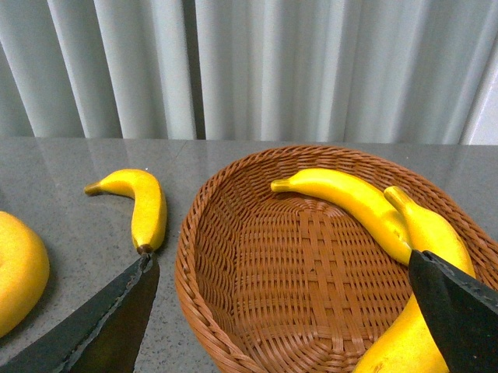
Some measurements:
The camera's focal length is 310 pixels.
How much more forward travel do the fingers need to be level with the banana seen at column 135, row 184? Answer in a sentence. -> Moving straight along its axis, the tool tip reaches the level of the banana seen at column 135, row 184 after 0.275 m.
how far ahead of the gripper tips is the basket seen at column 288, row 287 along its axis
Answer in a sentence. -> The basket seen at column 288, row 287 lies ahead of the gripper tips, along the gripper axis, by 0.123 m.
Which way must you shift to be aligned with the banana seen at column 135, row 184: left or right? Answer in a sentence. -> In the photo, the banana seen at column 135, row 184 is found to the left of the gripper.
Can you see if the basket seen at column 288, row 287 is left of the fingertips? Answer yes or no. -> no
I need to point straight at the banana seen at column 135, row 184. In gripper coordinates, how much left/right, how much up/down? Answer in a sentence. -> In the gripper's own frame, pointing the fingers straight at the banana seen at column 135, row 184 calls for a shift of 0.156 m to the left and 0.125 m down.
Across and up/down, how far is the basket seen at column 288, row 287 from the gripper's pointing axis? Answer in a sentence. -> Aligning the claw with the basket seen at column 288, row 287 in gripper coordinates takes 0.027 m to the right and 0.148 m down.
